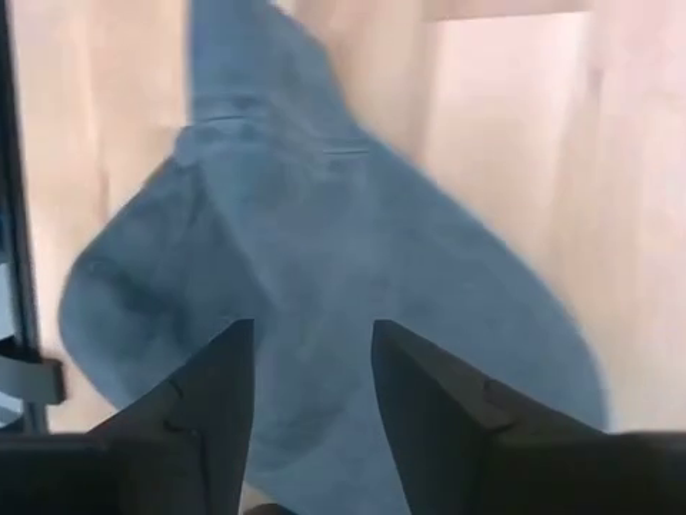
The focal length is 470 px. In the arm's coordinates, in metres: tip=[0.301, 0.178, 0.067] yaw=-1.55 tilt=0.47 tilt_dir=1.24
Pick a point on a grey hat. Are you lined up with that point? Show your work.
Grey hat: at (320, 243)
Going straight down, the gripper lands at: (390, 270)
Gap right in the picture ≈ -0.028 m
Gap up in the picture ≈ 0.009 m
Picture right, in the arm's axes = (cos(yaw), sin(yaw)) = (cos(-1.55), sin(-1.55)) = (0.021, -1.000)
Picture up, in the arm's axes = (-sin(yaw), cos(yaw)) = (1.000, 0.021)
Move = gap right * picture right + gap up * picture up = -0.028 * (0.021, -1.000) + 0.009 * (1.000, 0.021) = (0.008, 0.028) m
Target = tip + move = (0.301, 0.178) + (0.008, 0.028) = (0.309, 0.206) m
Distance to move = sqrt(0.008^2 + 0.028^2) = 0.029 m
Lined up (within 0.02 m)? 0.029 >= 0.02, so no
